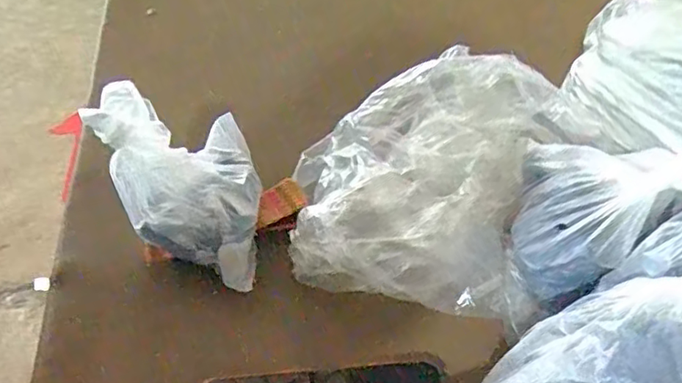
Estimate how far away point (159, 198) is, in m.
0.39
